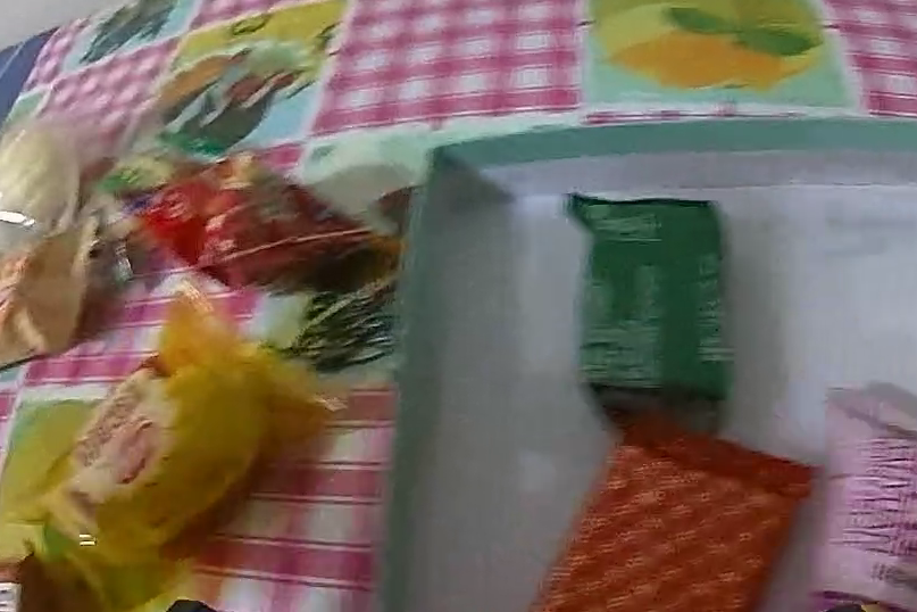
Prompt: Order the dark green packet at (652, 315) and the tray at (860, 228) by distance to the camera: which is closest?
Response: The dark green packet

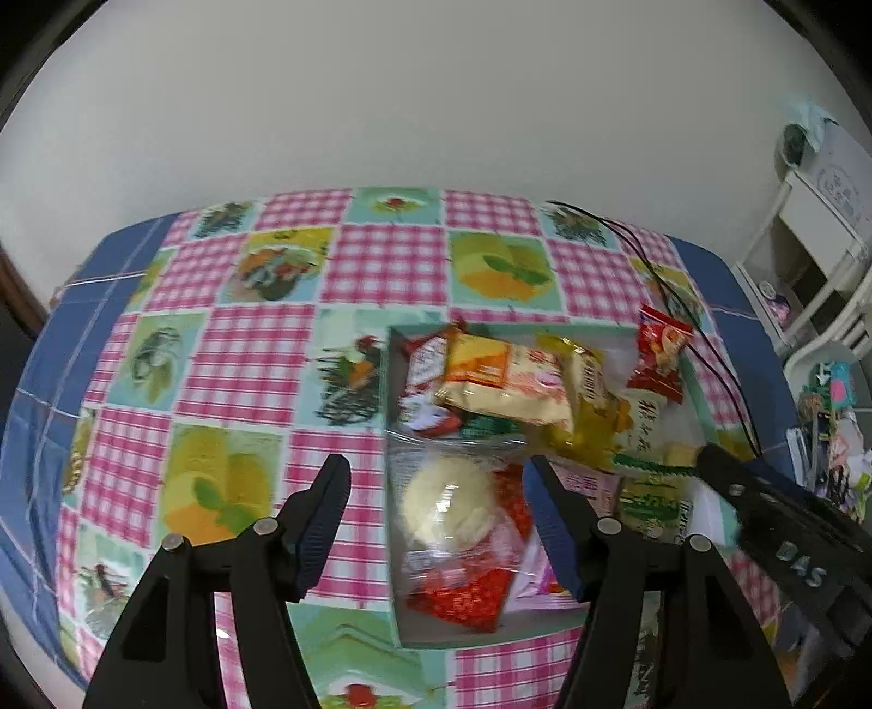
Prompt: Order the red foil packet at (661, 338) and the orange-and-tan bread packet at (495, 377) by distance to the camera: which is closest?
Response: The orange-and-tan bread packet

